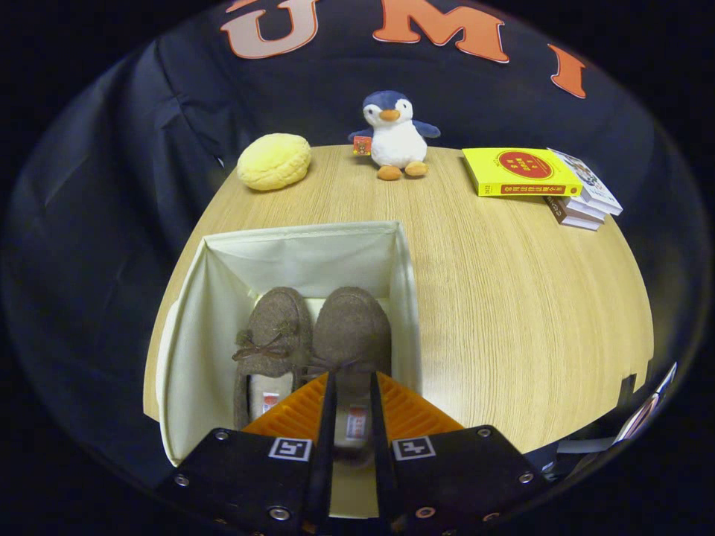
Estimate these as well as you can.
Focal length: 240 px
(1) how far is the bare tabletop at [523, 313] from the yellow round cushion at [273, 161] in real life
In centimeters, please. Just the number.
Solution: 53.7
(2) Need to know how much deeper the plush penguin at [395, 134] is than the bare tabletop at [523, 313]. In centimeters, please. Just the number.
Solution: 11.0
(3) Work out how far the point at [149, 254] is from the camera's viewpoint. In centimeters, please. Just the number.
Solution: 62.7
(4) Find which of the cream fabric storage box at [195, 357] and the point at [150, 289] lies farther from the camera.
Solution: point at [150, 289]
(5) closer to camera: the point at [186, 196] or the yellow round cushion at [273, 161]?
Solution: yellow round cushion at [273, 161]
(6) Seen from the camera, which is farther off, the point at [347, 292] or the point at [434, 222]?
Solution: point at [434, 222]
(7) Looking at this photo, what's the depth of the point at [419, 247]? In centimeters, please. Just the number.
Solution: 38.9
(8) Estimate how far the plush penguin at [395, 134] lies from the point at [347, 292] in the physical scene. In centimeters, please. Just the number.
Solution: 38.5
